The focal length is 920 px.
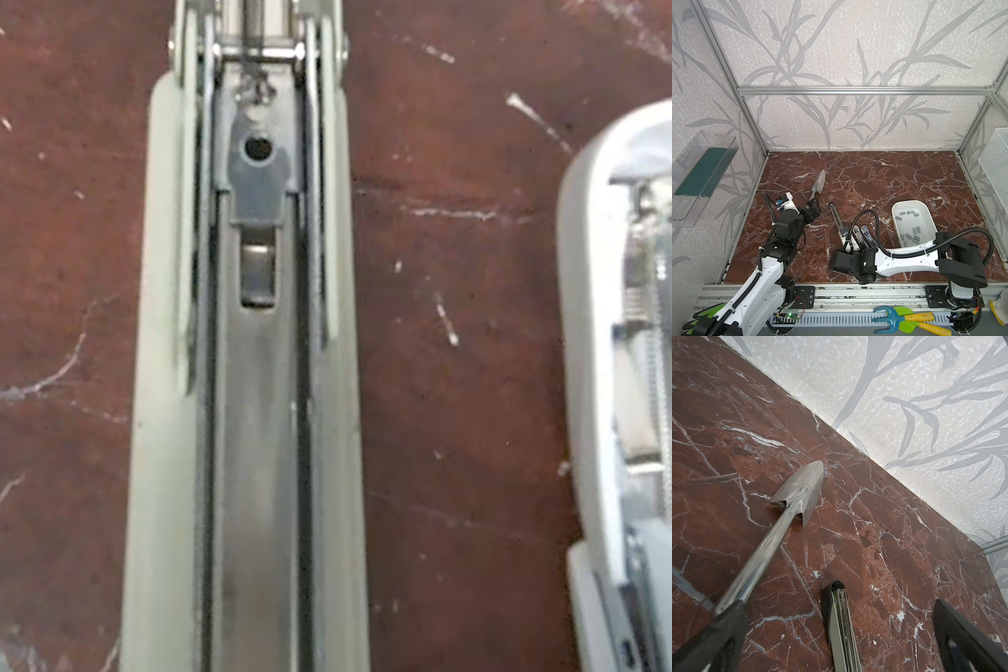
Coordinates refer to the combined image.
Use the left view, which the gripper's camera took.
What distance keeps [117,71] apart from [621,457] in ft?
0.320

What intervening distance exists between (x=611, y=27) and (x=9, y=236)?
4.33 inches

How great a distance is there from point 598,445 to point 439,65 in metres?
0.069

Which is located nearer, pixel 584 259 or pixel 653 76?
pixel 584 259

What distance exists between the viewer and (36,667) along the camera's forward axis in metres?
0.130

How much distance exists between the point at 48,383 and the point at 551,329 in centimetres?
8.1

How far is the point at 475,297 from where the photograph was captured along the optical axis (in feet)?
0.501

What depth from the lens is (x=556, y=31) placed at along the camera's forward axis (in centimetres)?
16.6

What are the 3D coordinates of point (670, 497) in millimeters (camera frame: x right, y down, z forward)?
(45, 21, 132)

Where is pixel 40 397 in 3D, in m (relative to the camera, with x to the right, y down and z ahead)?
(-0.046, 0.009, 0.139)

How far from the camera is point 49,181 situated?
0.146 metres

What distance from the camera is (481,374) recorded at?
0.493 feet

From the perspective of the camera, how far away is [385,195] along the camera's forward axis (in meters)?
0.154

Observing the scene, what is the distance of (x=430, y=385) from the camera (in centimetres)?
14.8

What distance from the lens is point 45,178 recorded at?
0.146 meters
